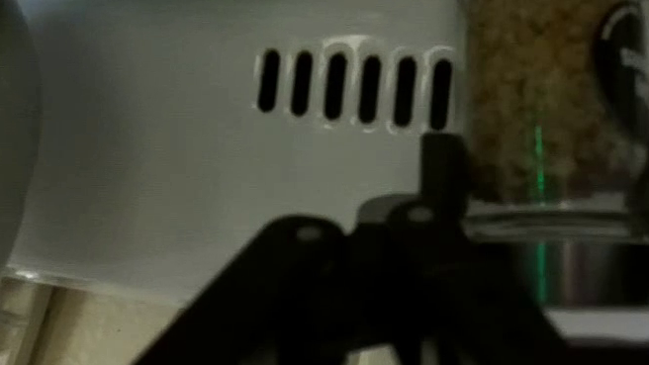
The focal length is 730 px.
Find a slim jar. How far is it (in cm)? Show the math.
Location: (554, 34)
Edge pixels: (466, 63), (642, 57)
Apparent size = √((642 - 466)² + (63 - 57)²) = 176 px
True size ≈ 3.9 cm
Distance = focal length · true size / apparent size = 730 · 3.9 / 176 = 16.2 cm
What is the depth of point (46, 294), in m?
0.332
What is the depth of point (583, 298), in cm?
14.4
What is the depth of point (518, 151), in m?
0.153
